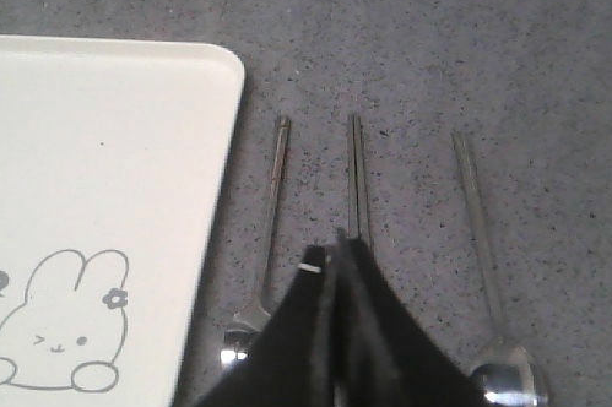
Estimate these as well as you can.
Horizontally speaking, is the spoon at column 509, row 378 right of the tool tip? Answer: Yep.
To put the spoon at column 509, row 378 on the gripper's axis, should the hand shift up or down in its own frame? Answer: Down.
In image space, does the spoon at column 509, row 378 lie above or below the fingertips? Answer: Below.
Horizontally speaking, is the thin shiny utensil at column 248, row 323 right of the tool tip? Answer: Nope.
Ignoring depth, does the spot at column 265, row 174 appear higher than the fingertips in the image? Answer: Yep.
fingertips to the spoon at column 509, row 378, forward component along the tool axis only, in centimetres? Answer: 11.8 centimetres.
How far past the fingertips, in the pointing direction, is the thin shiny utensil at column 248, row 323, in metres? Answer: About 0.140 metres.
